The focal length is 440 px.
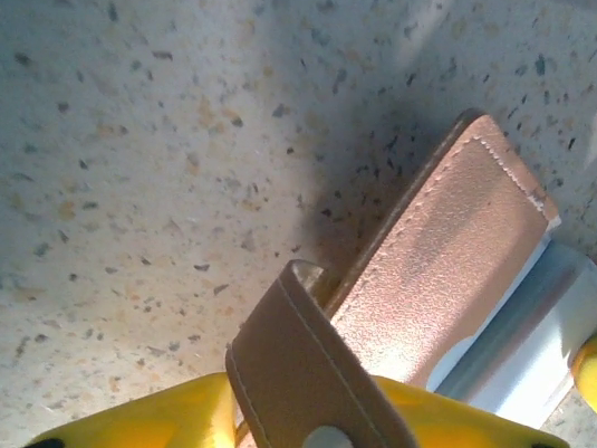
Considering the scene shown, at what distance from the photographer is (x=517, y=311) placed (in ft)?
0.432

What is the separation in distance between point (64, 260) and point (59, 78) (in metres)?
0.034

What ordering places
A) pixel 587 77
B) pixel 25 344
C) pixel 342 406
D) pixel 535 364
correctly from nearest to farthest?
pixel 342 406 → pixel 25 344 → pixel 587 77 → pixel 535 364

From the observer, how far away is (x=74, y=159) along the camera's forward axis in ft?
0.251

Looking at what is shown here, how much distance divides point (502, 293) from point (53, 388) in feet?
0.388

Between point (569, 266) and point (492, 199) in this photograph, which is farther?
point (569, 266)

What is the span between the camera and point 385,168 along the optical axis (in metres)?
0.103

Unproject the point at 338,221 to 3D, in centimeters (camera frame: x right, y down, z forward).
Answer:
(1.0, 0.0, 10.5)

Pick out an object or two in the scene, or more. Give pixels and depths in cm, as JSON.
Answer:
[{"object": "brown strap", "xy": [324, 418], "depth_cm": 6.7}]

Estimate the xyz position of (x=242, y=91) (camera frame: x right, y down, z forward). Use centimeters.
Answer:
(-1.1, -2.5, 8.3)

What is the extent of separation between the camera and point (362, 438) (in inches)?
2.45

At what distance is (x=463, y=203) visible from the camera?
10.0 cm

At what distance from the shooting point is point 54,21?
0.219 feet

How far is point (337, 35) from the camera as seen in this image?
8.5 cm

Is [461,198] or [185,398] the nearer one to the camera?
[185,398]

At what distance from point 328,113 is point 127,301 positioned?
2.31 inches

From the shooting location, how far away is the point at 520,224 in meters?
0.113
